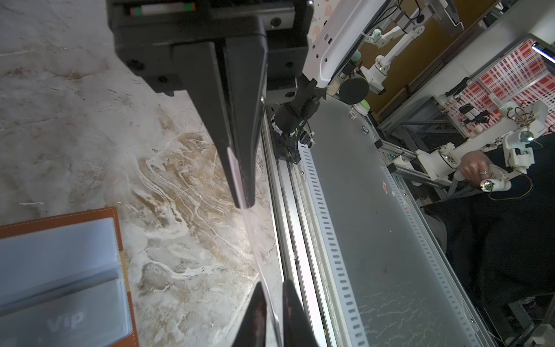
After a 50 mm push forward along its pointing axis, is the end effector still shy of the tan card holder at x=54, y=258? Return a boolean.
true

wrist camera: gripper needs up or down to point at the grey Vip card at x=67, y=318? Answer in a sentence.
To be aimed dead at the grey Vip card at x=67, y=318, I should move in my camera view down.

Which direction, left or right, aligns the end effector with the grey Vip card at x=67, y=318? Answer in a sentence.
Relative to my fingers, the grey Vip card at x=67, y=318 is on my left.

How far forward is the grey Vip card at x=67, y=318, measured from the fingertips along where the gripper points? Answer in a sentence.
The fingertips would draw even with the grey Vip card at x=67, y=318 after a forward move of 50 mm.

